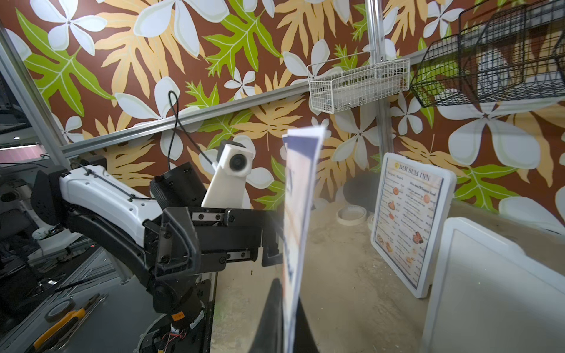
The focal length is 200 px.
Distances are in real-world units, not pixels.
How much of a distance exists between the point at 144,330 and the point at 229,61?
0.692 metres

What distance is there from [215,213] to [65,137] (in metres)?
0.618

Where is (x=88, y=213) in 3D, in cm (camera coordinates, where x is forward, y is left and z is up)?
(35.0, 34.1, -6.2)

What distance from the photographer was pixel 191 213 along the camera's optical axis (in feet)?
0.739

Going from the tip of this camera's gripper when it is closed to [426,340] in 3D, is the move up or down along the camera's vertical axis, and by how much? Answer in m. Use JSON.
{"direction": "down", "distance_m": 0.138}

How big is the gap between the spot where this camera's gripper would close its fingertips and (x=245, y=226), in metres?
0.166

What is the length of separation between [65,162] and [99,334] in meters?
0.419

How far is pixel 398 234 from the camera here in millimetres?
405

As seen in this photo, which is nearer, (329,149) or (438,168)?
(438,168)

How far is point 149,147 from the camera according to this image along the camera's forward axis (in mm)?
606

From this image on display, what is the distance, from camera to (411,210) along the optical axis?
369 millimetres

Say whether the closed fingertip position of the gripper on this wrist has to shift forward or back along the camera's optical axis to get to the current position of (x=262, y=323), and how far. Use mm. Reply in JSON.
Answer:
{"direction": "back", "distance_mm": 28}

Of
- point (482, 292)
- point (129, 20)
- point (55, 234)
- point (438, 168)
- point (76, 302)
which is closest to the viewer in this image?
point (482, 292)

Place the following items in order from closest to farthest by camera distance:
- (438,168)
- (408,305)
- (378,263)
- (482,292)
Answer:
(482,292), (438,168), (408,305), (378,263)

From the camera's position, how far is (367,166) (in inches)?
32.81

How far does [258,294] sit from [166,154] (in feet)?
1.551

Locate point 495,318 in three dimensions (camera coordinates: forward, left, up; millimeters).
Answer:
(181, -196, -121)

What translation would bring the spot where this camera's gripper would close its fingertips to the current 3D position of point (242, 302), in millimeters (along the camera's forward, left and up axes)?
(357, 90, -218)

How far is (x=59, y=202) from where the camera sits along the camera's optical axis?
34.4 centimetres

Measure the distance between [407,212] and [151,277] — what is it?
1.630ft

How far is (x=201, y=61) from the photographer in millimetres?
589

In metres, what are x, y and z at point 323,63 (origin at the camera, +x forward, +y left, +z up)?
(0.685, -0.145, 0.362)

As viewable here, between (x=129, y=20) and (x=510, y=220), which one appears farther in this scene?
(x=129, y=20)

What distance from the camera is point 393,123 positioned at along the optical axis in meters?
0.767

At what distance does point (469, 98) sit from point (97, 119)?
0.994m

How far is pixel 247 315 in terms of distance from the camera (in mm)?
420
